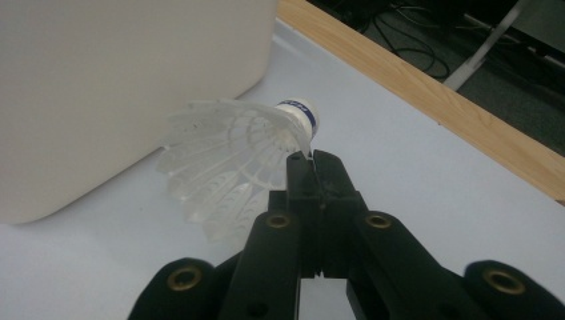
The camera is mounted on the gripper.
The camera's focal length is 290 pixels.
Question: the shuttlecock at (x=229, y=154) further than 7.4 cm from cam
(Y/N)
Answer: Y

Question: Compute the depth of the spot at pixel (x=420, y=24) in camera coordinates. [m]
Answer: 1.652 m

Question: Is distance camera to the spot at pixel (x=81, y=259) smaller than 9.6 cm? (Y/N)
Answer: N

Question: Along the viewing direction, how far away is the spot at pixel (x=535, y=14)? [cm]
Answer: 120.4 cm

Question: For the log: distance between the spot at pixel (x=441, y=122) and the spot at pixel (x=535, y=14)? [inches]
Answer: 53.5 in

